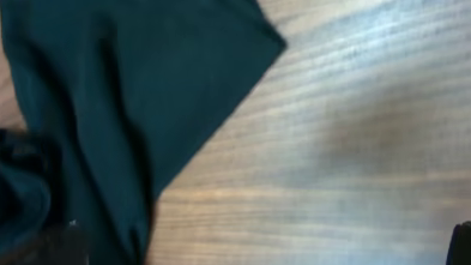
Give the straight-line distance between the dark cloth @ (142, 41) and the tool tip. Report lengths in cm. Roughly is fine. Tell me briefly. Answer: The fingertips are 24 cm from the dark cloth.
